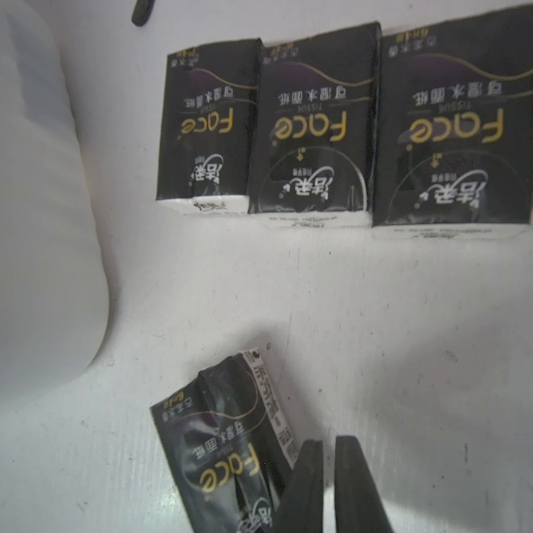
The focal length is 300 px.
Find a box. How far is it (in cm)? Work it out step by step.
Location: (312, 150)
Edges: (258, 121), (375, 126)
Size in pixels = √((375 − 258)² + (126 − 121)²) = 117 px
Actual size ≈ 4.3 cm
Depth = focal length × actual size ÷ size in pixels = 300 × 4.3 ÷ 117 = 11.0 cm
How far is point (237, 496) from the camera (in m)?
0.104
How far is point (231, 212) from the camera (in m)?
0.131
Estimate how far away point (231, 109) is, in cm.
11.7
